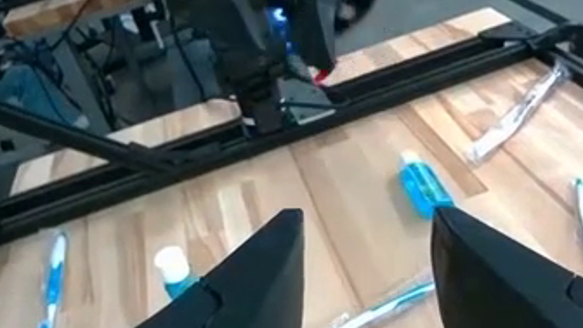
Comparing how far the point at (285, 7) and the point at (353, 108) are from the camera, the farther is the point at (353, 108).
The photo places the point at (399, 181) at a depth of 59.9 cm.
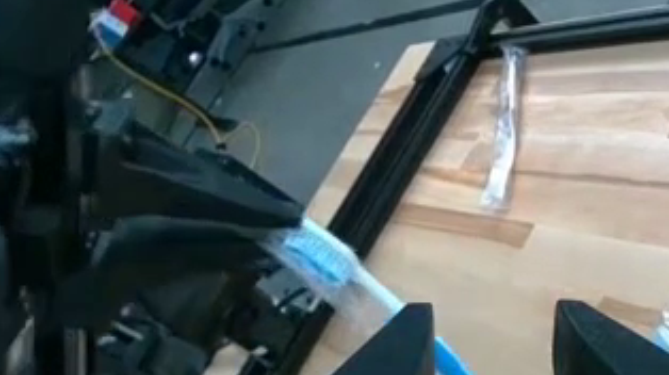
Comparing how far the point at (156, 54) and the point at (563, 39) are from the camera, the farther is the point at (156, 54).
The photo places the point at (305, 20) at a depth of 461.3 cm.
